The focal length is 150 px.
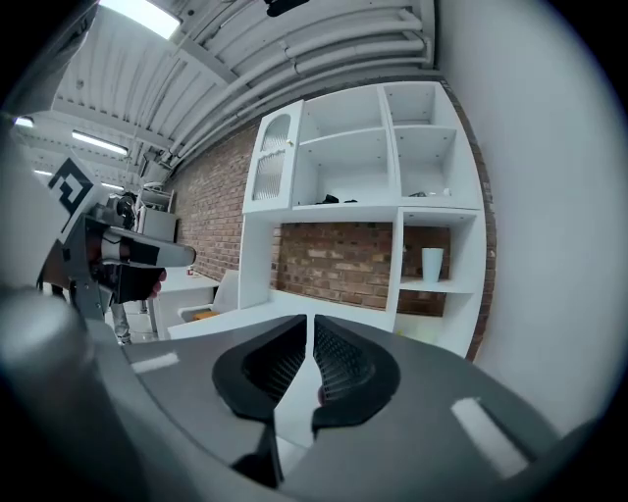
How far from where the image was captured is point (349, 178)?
0.764 m

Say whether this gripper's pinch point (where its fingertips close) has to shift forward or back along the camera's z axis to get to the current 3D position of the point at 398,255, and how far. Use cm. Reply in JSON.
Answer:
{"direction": "forward", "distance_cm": 32.5}

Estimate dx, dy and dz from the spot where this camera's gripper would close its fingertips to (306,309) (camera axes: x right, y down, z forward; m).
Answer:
(-0.027, 0.320, 0.696)

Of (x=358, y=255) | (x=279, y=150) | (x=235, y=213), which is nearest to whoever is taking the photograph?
(x=279, y=150)

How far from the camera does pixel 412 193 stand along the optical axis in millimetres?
618

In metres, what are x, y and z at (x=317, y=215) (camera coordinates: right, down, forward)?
(0.023, -0.135, 0.677)

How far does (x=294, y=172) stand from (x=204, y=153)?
7.548 ft

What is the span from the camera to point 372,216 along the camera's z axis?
59.4cm

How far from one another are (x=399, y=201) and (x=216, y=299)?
142.7 centimetres

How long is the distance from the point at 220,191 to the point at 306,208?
137.6 centimetres

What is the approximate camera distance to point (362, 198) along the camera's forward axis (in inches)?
28.73

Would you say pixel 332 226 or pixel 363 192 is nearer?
pixel 363 192

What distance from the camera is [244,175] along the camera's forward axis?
4.154ft

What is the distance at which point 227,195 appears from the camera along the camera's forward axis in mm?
1358

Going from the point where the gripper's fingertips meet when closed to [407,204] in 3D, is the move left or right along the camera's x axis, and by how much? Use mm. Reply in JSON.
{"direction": "right", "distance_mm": 318}

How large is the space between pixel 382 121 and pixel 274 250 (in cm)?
103.5

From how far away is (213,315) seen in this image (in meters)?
0.933

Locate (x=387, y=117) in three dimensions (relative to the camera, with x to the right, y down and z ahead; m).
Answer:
(0.309, -0.527, 0.460)

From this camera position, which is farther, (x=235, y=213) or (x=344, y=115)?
(x=235, y=213)

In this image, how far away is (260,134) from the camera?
2.433ft

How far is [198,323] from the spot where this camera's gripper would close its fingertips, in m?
0.690

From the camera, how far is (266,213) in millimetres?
697

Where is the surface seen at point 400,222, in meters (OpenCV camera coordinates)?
(0.286, -0.072, 0.435)

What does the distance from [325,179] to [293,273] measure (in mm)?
618

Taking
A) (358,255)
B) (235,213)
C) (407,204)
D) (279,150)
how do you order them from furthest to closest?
1. (235,213)
2. (358,255)
3. (279,150)
4. (407,204)

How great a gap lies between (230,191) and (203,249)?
2.454 feet

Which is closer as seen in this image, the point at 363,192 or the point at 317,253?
the point at 363,192
